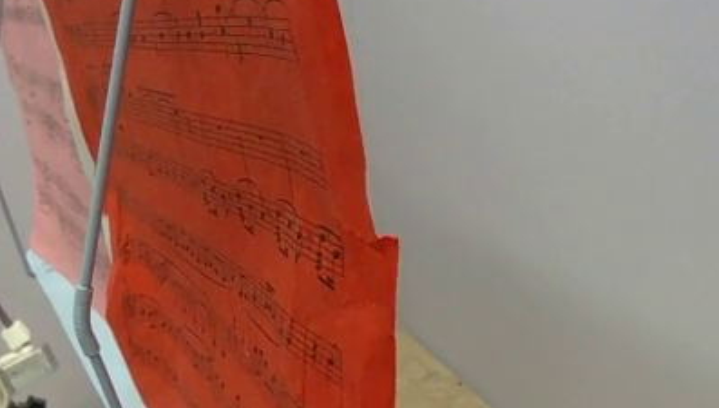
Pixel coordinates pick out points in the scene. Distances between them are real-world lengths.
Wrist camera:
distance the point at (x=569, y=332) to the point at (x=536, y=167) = 16.3 cm
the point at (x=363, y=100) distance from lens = 101.8 cm
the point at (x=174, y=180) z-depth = 21.0 cm
